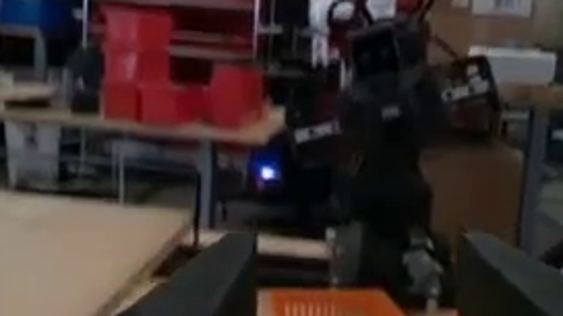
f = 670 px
(1) Figure out whether the spot at column 226, row 46 or the spot at column 133, row 122 is nearer the camera. Answer in a sentence.
Solution: The spot at column 133, row 122 is the nearer one.
(2) What's the distance to the spot at column 75, row 209 from the camera position? Use feet. Tell me briefly.
Solution: Looks like 1.7 feet.
(3) What is the true 3D distance from the spot at column 75, row 209 to the spot at column 42, row 248? Use feet. Tell me briefly.
Solution: About 0.3 feet.
(4) Depth estimate for the spot at column 197, row 91, please. Use feet. Tell me briefly.
Solution: Maybe 8.0 feet.
